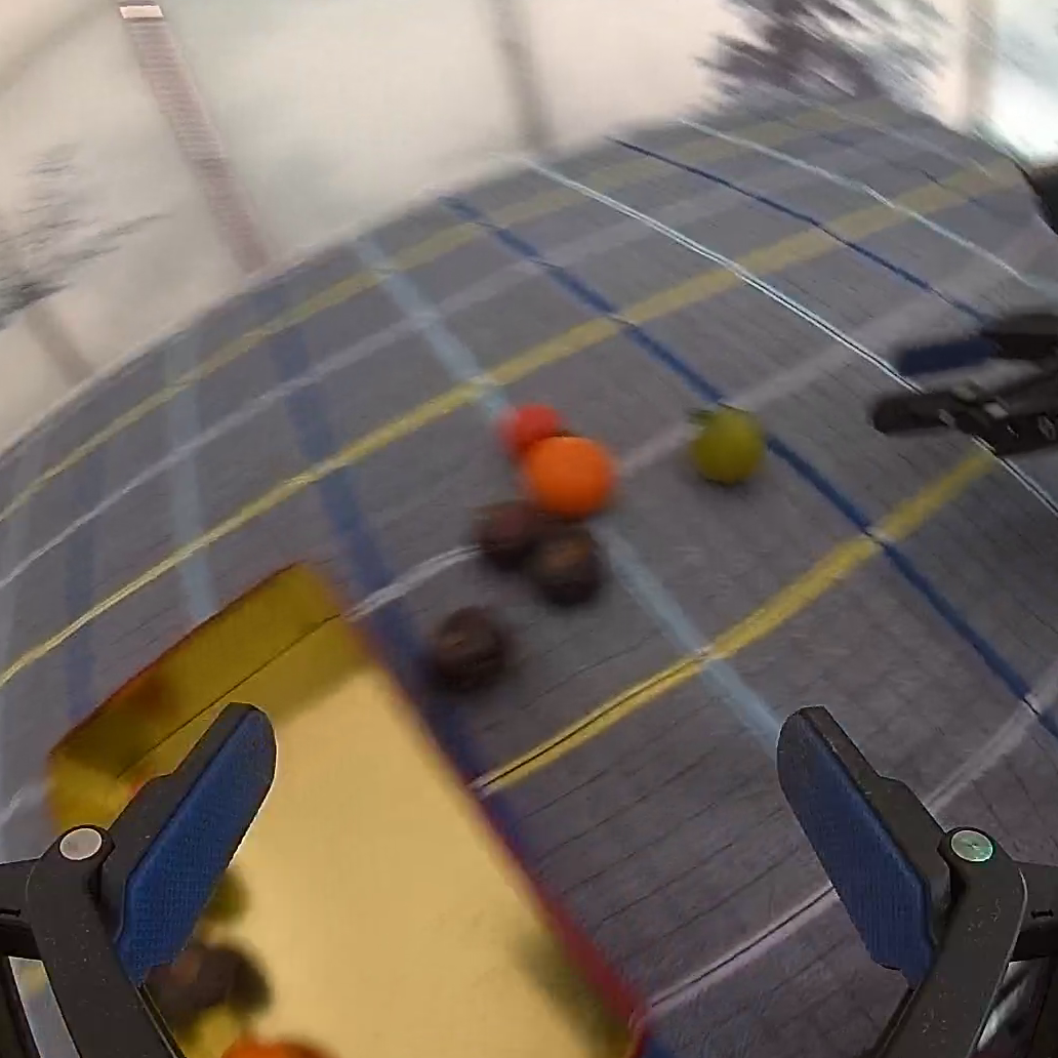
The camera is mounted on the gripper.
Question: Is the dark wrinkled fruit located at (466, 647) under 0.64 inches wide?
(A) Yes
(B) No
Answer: (B)

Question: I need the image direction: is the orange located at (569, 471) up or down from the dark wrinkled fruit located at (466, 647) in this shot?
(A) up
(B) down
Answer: (A)

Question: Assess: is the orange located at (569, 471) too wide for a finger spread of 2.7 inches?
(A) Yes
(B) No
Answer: (B)

